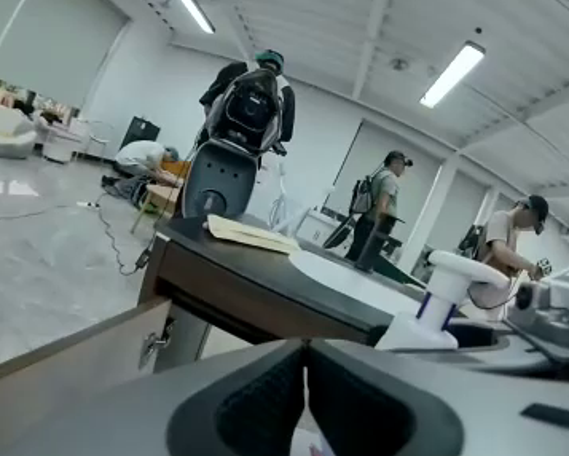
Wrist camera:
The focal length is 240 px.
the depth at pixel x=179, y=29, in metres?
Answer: I'd say 3.591 metres.
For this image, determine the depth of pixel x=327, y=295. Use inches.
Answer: Depth: 13.2 inches.
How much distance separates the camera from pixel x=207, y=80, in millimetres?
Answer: I'd estimate 3814 millimetres.
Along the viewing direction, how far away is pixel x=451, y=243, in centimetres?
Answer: Roughly 363.1 centimetres from the viewpoint.
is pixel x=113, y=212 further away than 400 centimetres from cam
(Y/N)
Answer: N
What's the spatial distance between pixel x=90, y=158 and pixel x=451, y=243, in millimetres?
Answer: Straight line: 6369 millimetres.
